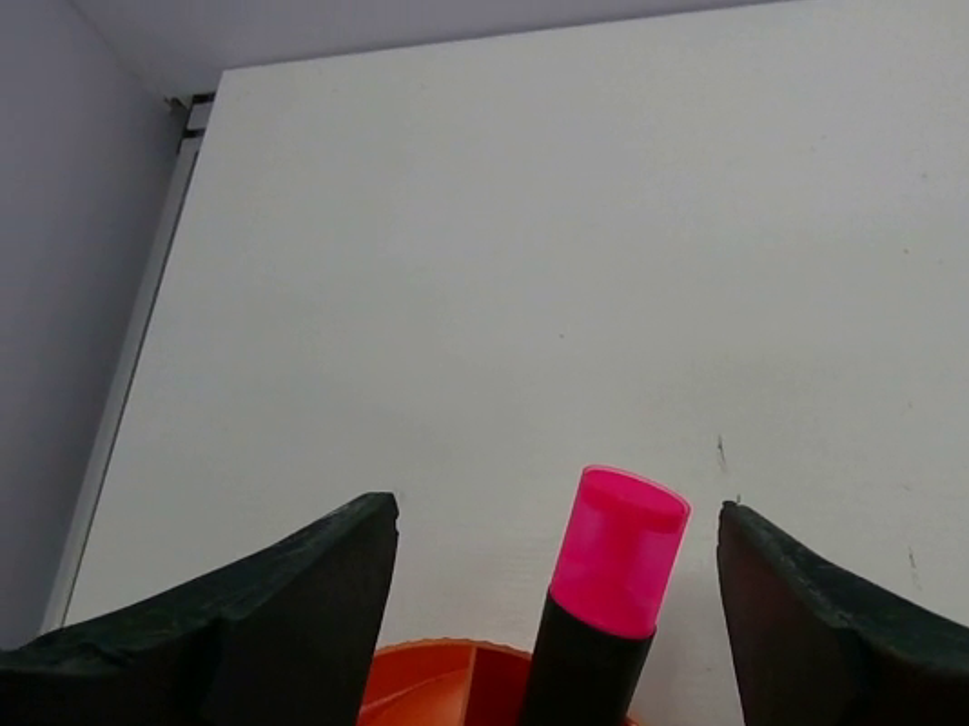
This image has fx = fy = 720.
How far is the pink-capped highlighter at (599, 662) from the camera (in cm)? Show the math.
Real size ≈ 2.5 cm
Edges: (535, 644), (638, 674)
Size in pixels = √((638 - 535)² + (674 - 644)²) = 107 px
Distance from the camera = focal length × real size / size in pixels = 720 × 2.5 / 107 = 16.8 cm
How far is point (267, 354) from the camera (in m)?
0.359
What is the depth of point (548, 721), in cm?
17.4
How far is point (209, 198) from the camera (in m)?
0.406
